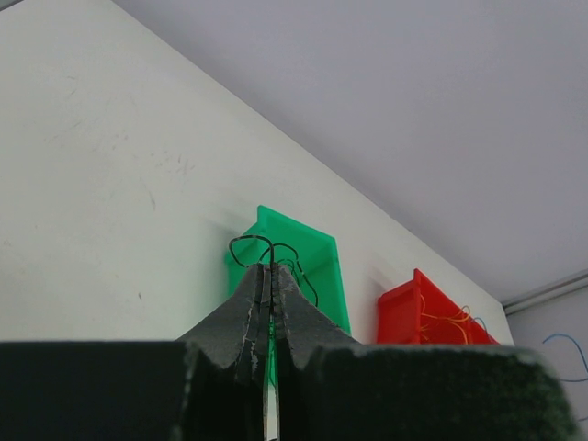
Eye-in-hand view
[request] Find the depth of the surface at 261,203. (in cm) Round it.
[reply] 59
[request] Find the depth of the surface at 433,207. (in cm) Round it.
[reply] 84
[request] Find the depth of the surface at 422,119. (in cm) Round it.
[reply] 71
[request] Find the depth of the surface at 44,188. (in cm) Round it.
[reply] 38
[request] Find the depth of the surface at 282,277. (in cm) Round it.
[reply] 12
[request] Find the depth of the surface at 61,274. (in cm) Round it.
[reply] 35
